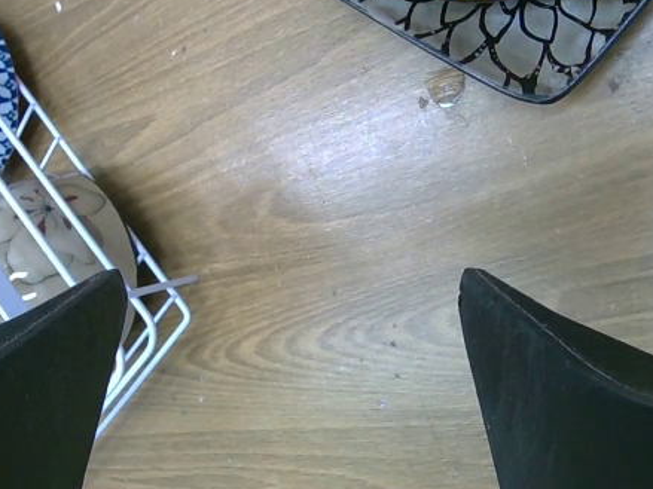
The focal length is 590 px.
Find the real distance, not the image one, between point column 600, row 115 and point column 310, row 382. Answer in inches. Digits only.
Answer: 7.1
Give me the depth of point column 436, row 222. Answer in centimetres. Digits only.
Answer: 24.8
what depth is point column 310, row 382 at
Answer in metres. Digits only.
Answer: 0.297
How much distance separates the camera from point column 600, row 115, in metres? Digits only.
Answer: 0.209
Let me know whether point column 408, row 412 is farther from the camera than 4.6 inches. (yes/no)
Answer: Yes
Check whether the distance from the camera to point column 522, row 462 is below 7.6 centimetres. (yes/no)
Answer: No
